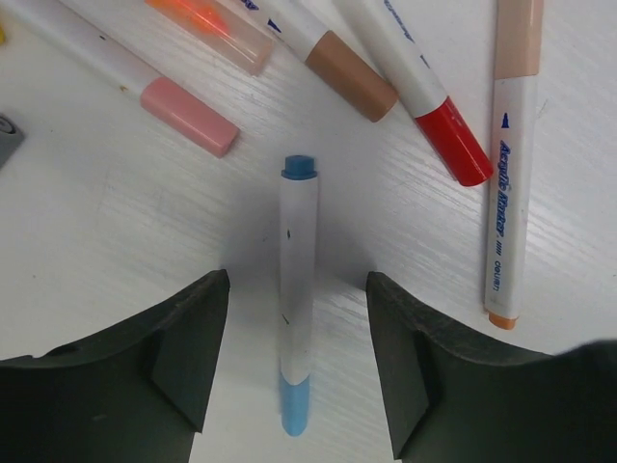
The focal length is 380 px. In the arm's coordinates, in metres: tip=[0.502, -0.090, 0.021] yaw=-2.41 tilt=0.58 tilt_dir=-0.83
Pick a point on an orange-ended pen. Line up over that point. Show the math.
Orange-ended pen: at (219, 28)
Where the gripper would land: (296, 278)
Gap right in the image ≈ -0.020 m
Gap up in the image ≈ 0.087 m
Image right, in the arm's axes = (cos(yaw), sin(yaw)) = (cos(-2.41), sin(-2.41)) = (-0.744, -0.668)
Image up, in the arm's axes = (-sin(yaw), cos(yaw)) = (0.668, -0.744)
Move = gap right × image right + gap up × image up = -0.020 × (-0.744, -0.668) + 0.087 × (0.668, -0.744) = (0.073, -0.051) m
Goal = tip + move = (0.502, -0.090) + (0.073, -0.051) = (0.575, -0.141) m
Distance to move = √(0.073² + (-0.051)²) = 0.089 m
Already lined up (within 0.02 m)? 0.089 ≥ 0.02, so no
